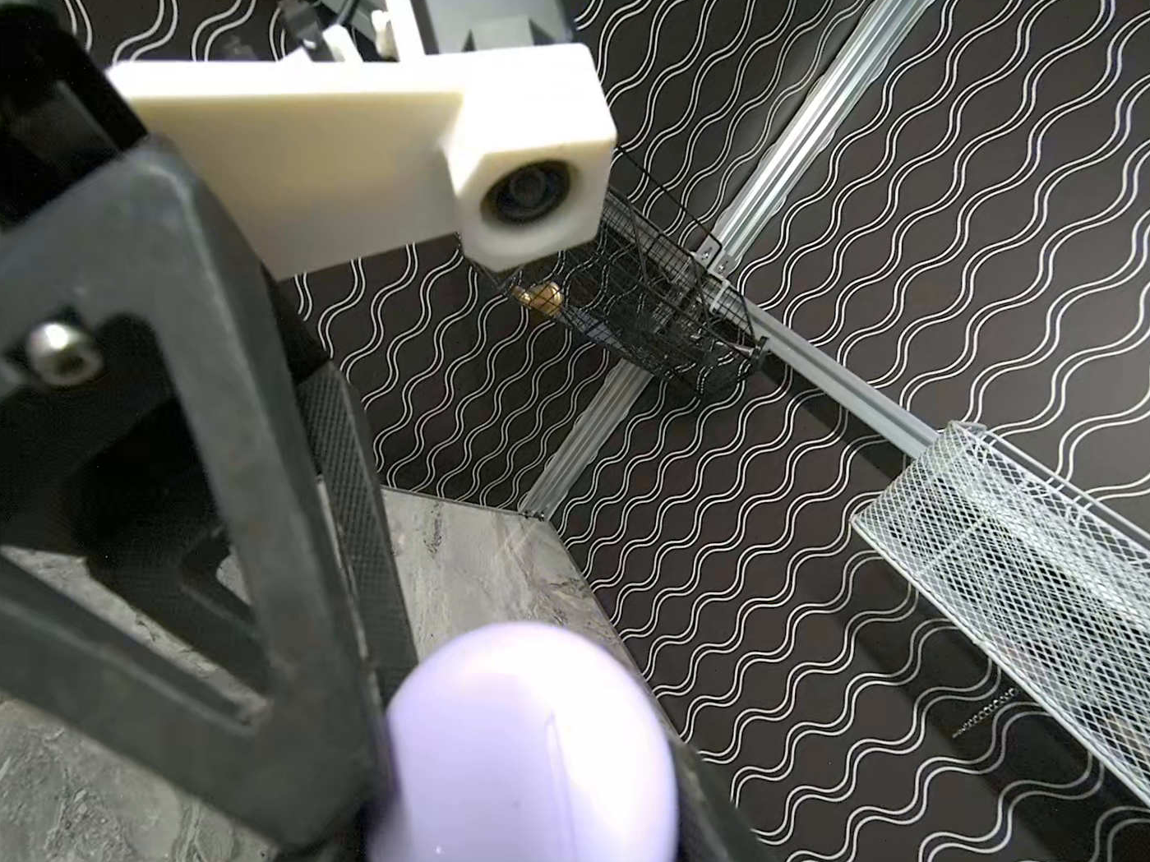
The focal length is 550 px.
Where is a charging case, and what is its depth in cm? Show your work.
Pixel: (524, 801)
Edge pixels: (389, 798), (681, 798)
Span in the image = 681 − 389 = 292 px
Actual span ≈ 4.3 cm
Depth = focal length × actual span / span in the image = 550 × 4.3 / 292 = 8.1 cm
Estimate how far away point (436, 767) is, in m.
0.081
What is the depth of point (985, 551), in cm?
39.7
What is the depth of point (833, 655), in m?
0.581
